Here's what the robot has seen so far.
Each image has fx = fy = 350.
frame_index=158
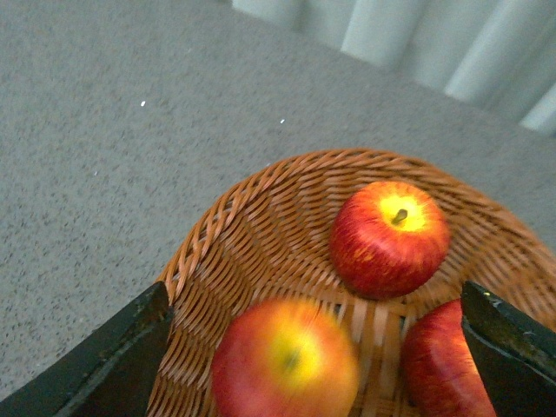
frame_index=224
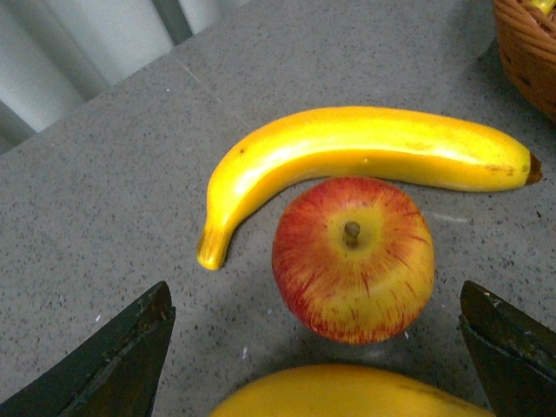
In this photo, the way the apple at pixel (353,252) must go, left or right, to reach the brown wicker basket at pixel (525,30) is right.
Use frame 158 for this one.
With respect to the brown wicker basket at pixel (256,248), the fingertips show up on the right side of the frame.
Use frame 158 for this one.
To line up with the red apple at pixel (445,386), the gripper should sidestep right.
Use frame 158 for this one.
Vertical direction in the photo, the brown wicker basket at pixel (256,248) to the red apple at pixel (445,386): down.
